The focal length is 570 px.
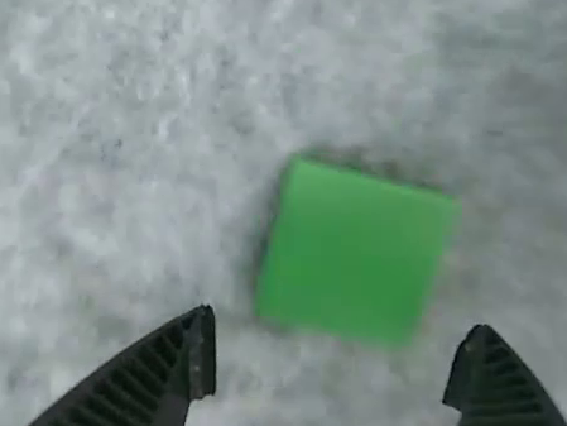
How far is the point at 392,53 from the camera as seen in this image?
4.67 inches

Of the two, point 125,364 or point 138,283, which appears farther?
point 138,283

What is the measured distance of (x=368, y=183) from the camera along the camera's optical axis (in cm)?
11.9

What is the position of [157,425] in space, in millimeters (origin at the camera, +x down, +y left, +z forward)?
(35, 21, 93)

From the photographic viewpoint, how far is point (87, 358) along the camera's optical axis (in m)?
0.137

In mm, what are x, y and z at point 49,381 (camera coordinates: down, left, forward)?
(42, 58, 138)

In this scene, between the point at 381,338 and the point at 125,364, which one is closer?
the point at 125,364

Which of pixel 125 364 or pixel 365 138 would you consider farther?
pixel 365 138

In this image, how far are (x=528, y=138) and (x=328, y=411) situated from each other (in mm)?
81

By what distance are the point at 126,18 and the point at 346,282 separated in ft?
0.232

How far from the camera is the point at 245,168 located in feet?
0.410

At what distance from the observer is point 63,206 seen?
125 mm

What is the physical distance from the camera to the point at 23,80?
11.4cm

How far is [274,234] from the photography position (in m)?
0.122

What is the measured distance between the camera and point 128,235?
129mm

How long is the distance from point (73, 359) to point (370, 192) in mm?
82

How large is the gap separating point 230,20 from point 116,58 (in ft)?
0.079

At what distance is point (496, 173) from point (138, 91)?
7.9 centimetres

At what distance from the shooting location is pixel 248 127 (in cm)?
12.2

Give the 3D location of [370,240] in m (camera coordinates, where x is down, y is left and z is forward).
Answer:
(0.006, -0.018, 0.123)
